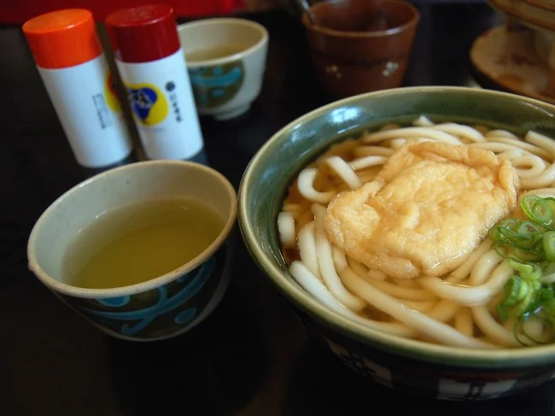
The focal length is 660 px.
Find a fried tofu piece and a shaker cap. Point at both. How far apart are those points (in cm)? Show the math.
Fried tofu piece: pixel (423, 209), depth ≈ 27.5 cm
Shaker cap: pixel (62, 38), depth ≈ 36.1 cm
Gap across the image ≈ 21.0 cm
Depth gap = 36.1 − 27.5 = 8.6 cm
Total distance = √(gap across the image² + depth gap²) = √(21.0² + 8.6²) = 22.7 cm
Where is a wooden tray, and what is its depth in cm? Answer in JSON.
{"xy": [533, 73], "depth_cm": 45.7}
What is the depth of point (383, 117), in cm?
33.2
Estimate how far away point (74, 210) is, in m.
0.311
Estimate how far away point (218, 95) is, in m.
0.432
